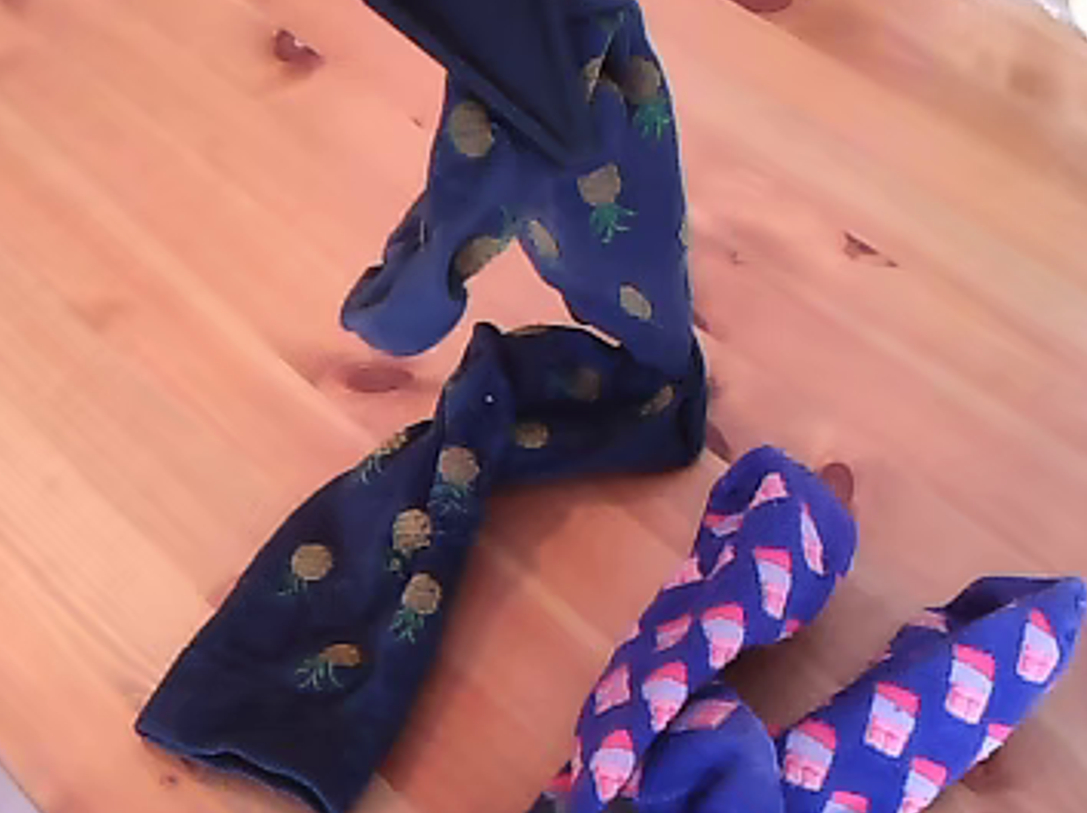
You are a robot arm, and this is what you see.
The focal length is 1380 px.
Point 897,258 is 0.0 cm above the table.
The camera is 42.2 cm above the table.
